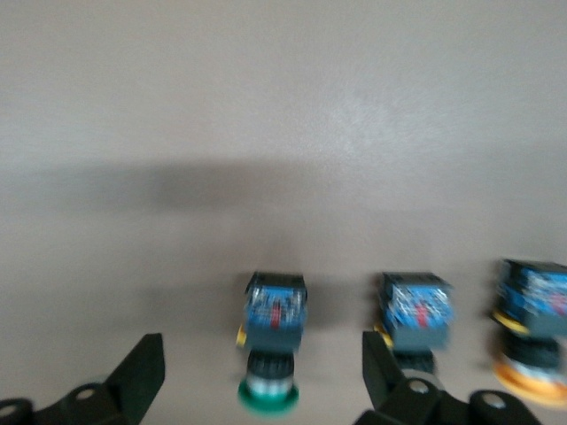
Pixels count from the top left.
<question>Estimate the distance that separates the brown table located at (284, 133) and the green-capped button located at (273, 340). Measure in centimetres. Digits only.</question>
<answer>11.8</answer>
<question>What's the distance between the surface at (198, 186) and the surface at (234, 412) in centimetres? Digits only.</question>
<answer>15.5</answer>
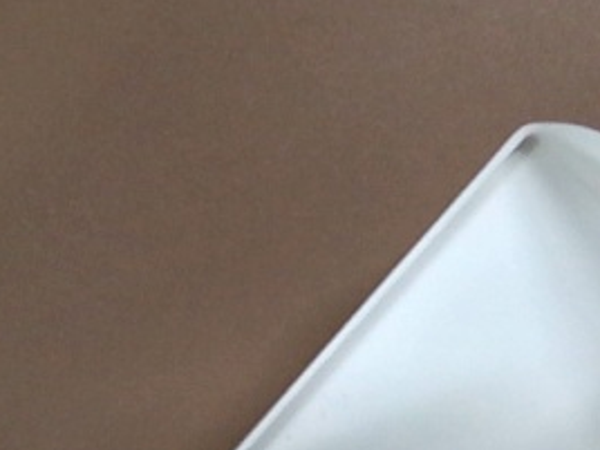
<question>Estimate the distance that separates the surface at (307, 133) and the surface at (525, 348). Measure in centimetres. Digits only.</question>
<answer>10.2</answer>
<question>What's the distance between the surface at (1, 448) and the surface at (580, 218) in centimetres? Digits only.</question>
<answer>17.8</answer>
